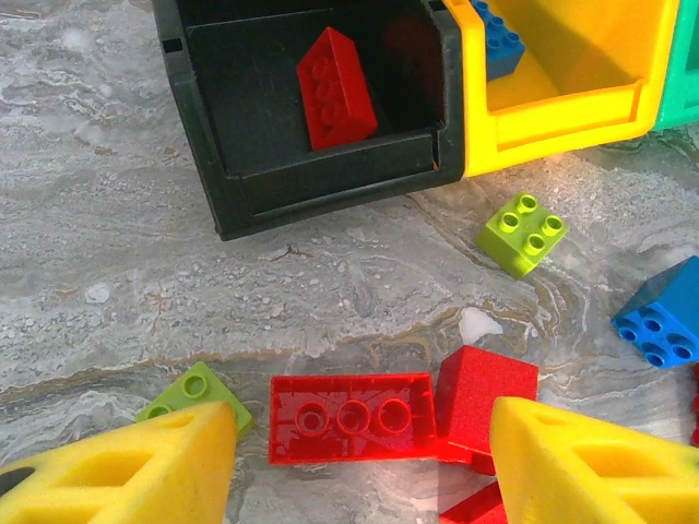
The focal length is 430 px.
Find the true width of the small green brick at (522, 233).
I'd put it at 3.1 cm.
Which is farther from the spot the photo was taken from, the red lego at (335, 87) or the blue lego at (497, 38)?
The blue lego.
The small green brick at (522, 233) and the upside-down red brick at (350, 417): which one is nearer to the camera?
It's the upside-down red brick.
